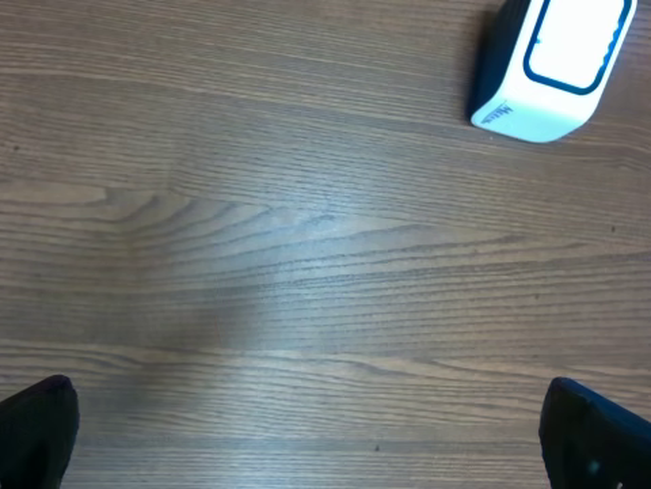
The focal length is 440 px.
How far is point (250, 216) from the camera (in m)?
0.370
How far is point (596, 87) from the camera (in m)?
0.356
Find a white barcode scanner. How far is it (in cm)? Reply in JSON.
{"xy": [555, 38], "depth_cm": 34.3}
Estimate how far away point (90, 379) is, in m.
0.342
